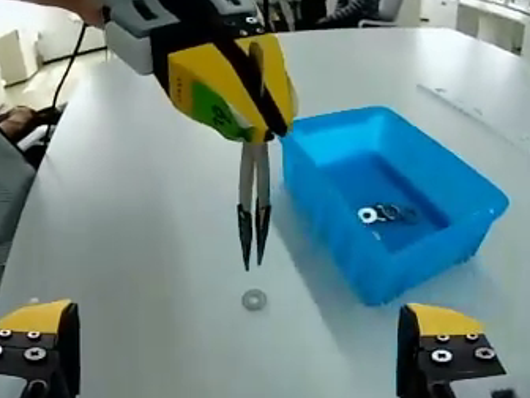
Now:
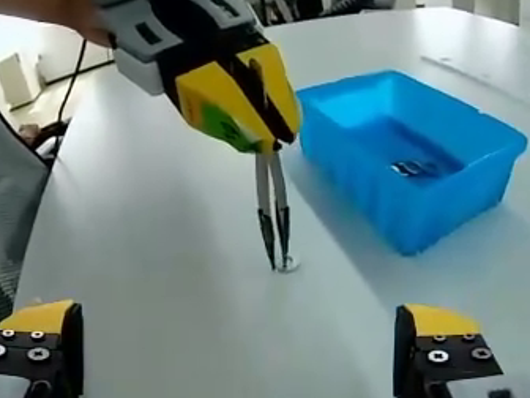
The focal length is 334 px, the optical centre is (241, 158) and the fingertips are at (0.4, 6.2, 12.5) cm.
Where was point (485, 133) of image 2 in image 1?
[467, 188]
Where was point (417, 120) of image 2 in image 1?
[402, 162]
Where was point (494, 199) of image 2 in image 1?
[467, 255]
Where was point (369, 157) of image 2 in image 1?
[348, 200]
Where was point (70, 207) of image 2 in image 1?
[53, 207]
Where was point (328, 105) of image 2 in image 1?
[315, 139]
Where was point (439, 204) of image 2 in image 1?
[409, 260]
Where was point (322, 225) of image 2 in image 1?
[294, 263]
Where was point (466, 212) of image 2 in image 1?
[436, 266]
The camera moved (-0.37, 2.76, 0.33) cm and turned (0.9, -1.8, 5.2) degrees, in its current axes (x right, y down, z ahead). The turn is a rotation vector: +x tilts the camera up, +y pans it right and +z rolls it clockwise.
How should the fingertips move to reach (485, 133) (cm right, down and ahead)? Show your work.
Same point in image 1: (467, 188)
Lens distortion: too large to triangulate
Estimated depth ≈ 20.5 cm
Right of the camera ≈ 18.6 cm
Down from the camera ≈ -1.9 cm
From the fingertips = (right, down, depth) - fingertips = (18.6, -1.9, 20.5) - (0.4, 6.2, 12.5) = (18.2, -8.1, 8.0) cm
Would closing now pinch that exact spot? no
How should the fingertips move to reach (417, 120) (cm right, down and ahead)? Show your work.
Same point in image 1: (402, 162)
Lens distortion: too large to triangulate
Estimated depth ≈ 28.1 cm
Right of the camera ≈ 16.4 cm
Down from the camera ≈ -3.6 cm
From the fingertips = (right, down, depth) - fingertips = (16.4, -3.6, 28.1) - (0.4, 6.2, 12.5) = (16.0, -9.8, 15.6) cm
Would closing now pinch that exact spot? no
